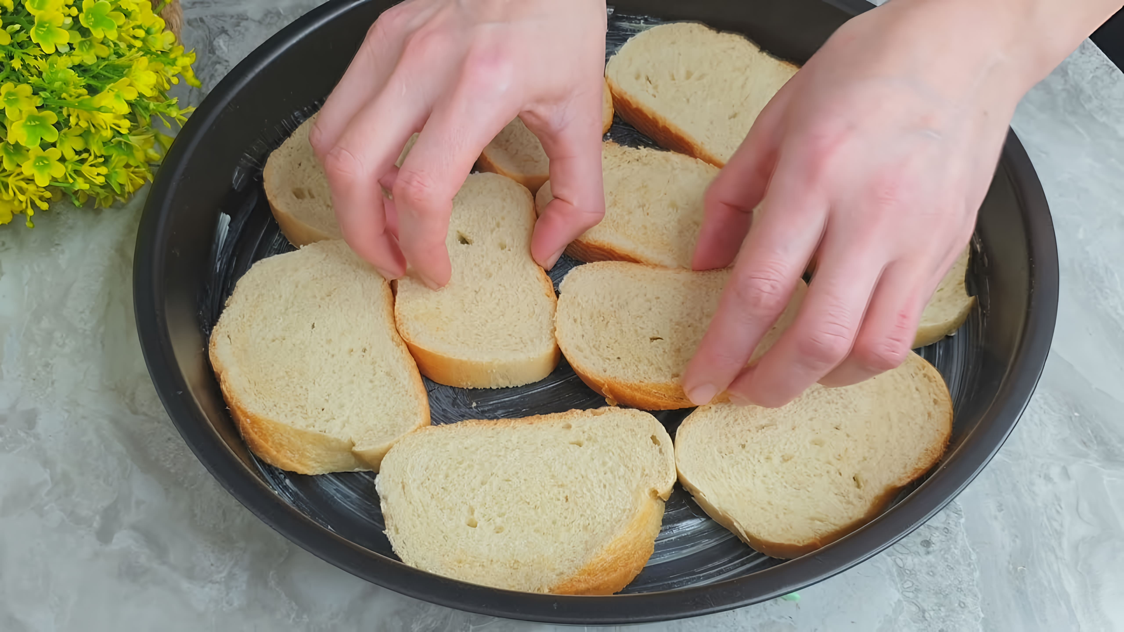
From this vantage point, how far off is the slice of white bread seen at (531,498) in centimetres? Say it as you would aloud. thirty-six centimetres
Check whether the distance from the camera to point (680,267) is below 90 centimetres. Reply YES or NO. YES
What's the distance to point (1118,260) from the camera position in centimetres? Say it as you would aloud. forty-three centimetres
